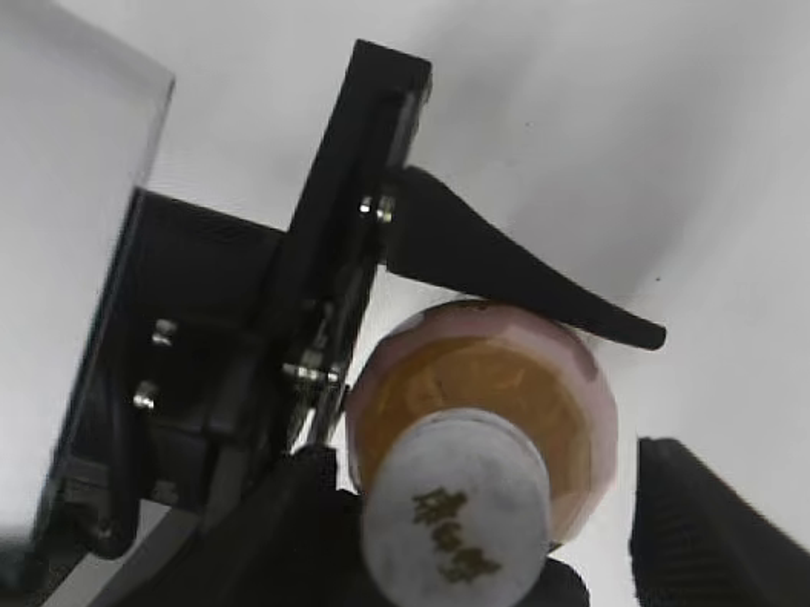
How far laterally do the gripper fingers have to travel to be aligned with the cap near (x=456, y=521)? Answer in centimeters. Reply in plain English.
Roughly 0.5 cm to the left.
